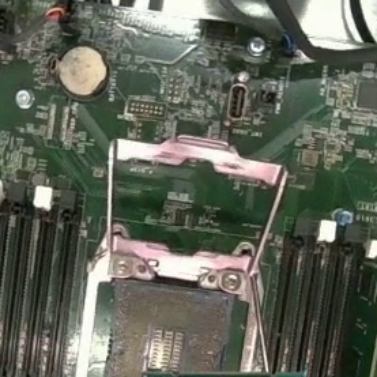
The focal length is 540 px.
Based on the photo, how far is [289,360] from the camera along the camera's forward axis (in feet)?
0.757

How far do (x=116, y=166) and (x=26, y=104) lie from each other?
0.047m

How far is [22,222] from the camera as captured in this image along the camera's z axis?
0.750 feet

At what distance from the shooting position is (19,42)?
0.236m

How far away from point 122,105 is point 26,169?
0.164 feet

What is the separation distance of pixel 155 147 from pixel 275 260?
3.26 inches

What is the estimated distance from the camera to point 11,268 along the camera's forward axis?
23.1cm

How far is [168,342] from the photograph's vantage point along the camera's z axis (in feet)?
0.753

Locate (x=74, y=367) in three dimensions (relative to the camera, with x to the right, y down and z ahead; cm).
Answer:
(-5.0, 7.8, 23.0)

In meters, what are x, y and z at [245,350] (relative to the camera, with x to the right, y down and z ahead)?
(0.025, 0.071, 0.231)

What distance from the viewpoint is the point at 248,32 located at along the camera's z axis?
236 mm

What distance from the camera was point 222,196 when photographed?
23.5cm

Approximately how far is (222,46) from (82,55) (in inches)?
2.34

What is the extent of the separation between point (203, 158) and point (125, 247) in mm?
57

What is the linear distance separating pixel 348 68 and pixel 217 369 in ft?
0.468

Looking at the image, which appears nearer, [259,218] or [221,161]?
[221,161]

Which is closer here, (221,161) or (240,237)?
(221,161)

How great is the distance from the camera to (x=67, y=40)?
9.28 inches

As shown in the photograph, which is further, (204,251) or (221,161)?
(204,251)

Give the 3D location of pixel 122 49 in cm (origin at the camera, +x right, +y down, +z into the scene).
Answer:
(-2.8, -5.9, 23.6)

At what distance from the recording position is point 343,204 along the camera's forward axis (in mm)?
236
